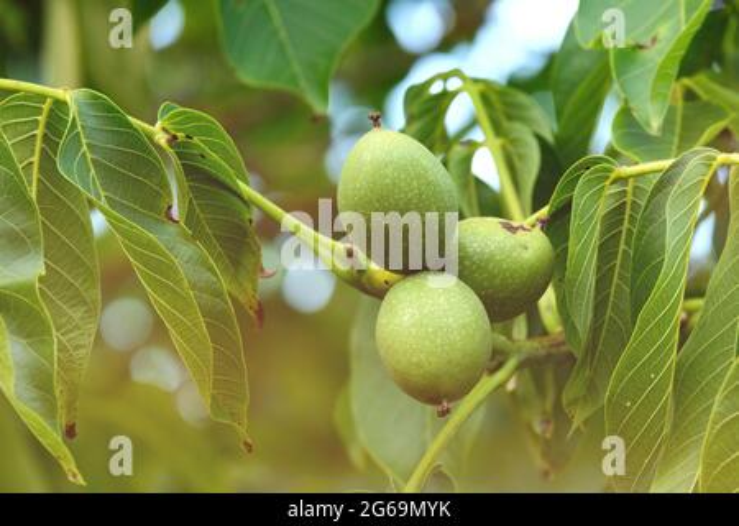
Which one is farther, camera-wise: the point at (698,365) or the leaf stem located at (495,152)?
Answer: leaf stem located at (495,152)
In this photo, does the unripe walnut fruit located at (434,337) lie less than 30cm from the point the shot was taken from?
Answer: No.
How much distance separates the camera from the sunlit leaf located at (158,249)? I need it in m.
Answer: 0.574
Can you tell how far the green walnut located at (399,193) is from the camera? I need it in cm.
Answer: 60.8
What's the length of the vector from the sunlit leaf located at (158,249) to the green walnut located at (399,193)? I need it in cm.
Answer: 8.6
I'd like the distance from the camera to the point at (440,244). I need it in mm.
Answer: 621
